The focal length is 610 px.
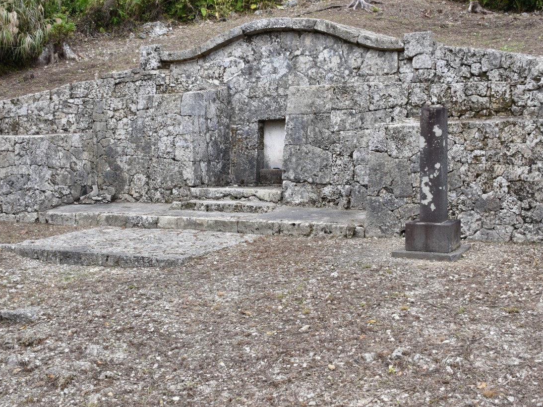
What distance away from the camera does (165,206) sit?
9.46 metres

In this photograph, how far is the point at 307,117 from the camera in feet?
28.3

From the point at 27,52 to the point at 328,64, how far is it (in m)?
6.53

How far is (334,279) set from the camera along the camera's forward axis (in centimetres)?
545

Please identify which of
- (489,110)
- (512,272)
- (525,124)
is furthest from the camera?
(489,110)

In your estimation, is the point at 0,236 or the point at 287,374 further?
the point at 0,236

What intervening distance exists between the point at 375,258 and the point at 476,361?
2250mm

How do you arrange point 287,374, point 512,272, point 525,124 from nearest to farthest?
point 287,374 → point 512,272 → point 525,124

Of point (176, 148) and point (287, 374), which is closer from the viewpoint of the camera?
point (287, 374)

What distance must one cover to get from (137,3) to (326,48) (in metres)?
5.96

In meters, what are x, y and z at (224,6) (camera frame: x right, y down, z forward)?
(-1.03, -4.31, 13.20)

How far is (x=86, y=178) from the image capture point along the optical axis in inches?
402

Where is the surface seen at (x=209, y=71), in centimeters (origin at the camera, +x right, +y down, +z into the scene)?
(-104, -221, 1011)

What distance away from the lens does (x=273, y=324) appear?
4.66 m

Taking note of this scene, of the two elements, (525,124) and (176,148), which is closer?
(525,124)

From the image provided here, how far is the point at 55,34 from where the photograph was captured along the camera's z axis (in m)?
12.3

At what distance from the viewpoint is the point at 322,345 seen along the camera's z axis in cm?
425

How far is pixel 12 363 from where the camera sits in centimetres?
434

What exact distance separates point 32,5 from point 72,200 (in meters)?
4.66

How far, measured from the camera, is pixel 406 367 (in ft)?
12.7

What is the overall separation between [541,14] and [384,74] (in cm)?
445

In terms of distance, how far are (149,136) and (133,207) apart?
50.0 inches

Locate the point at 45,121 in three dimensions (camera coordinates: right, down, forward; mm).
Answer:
(-3881, -1418, 10485)
